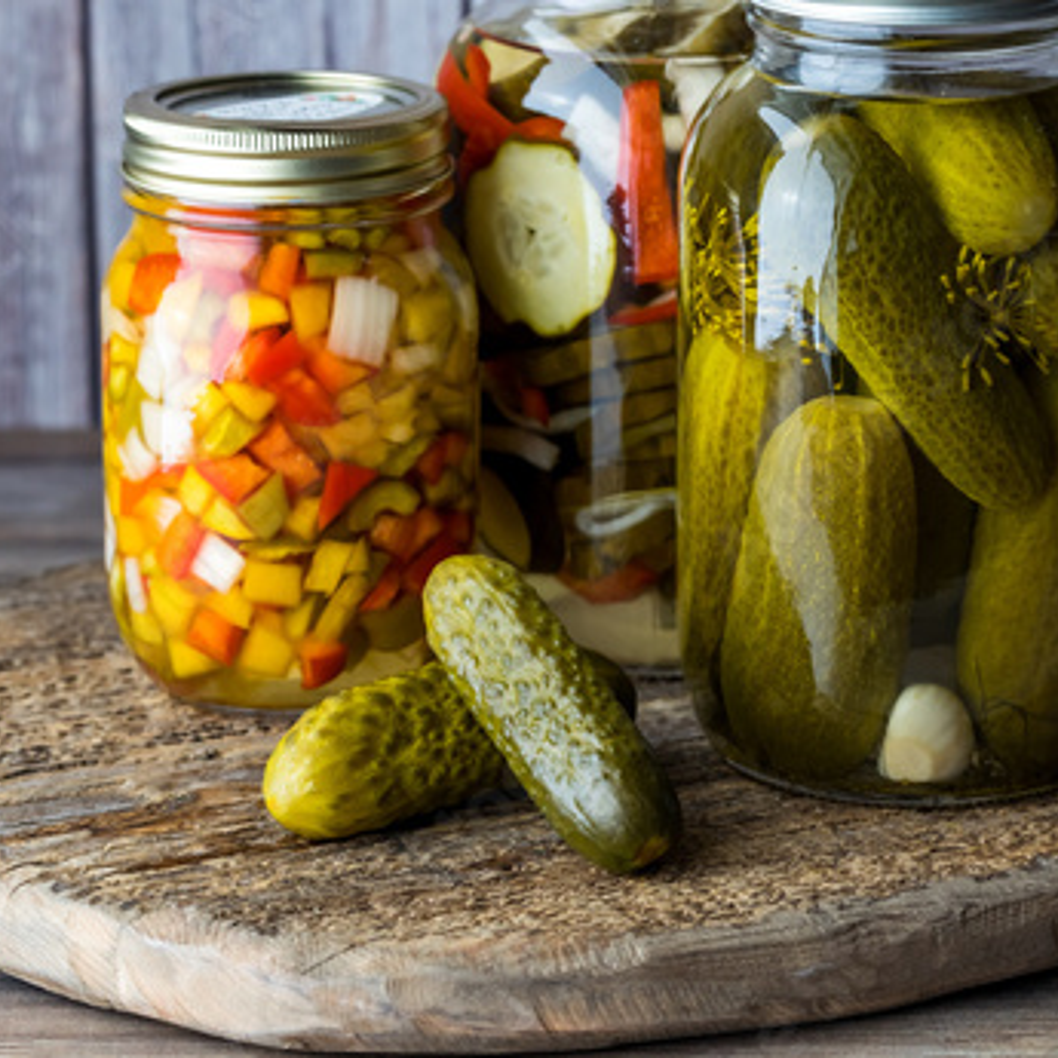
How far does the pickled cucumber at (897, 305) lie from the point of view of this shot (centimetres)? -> 68.1 cm
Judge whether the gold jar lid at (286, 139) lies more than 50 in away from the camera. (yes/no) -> No
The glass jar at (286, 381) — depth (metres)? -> 0.739 m
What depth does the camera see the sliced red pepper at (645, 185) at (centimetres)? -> 75.9 cm
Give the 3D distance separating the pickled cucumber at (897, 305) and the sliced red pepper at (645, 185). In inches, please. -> 3.7 in
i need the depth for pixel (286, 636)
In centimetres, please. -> 76.0 cm
